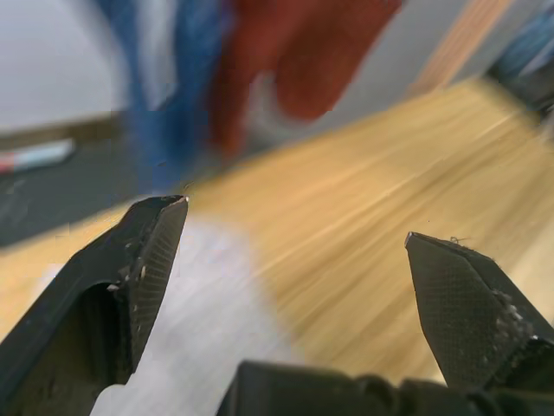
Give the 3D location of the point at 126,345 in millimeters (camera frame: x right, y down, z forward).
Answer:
(-29, 27, 66)

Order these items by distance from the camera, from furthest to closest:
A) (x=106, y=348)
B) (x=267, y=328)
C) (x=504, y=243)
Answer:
(x=504, y=243)
(x=267, y=328)
(x=106, y=348)

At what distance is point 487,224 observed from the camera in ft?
1.055

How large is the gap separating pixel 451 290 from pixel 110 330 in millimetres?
77

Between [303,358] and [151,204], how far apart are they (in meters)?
0.172

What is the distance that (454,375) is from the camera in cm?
7.6

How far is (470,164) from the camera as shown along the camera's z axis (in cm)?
37.3

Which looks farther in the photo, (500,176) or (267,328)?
(500,176)

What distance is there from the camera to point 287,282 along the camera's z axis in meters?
0.253

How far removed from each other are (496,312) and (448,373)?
0.071 feet

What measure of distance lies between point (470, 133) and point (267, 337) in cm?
35.7

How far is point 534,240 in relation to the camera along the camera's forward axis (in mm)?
314

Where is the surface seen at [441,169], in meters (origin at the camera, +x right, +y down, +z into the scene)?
(0.178, -0.042, 0.363)

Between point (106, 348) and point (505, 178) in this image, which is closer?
point (106, 348)

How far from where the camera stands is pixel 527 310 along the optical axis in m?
0.065

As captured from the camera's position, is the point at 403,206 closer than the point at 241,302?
No

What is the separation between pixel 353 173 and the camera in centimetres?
34.5

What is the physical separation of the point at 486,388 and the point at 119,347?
0.242ft

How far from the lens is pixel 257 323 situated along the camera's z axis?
22.2cm

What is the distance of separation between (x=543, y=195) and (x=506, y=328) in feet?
1.240

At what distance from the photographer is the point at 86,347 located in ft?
0.198

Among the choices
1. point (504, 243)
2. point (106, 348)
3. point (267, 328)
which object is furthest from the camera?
point (504, 243)

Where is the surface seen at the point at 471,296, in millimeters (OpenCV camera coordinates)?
(43, 20, 75)
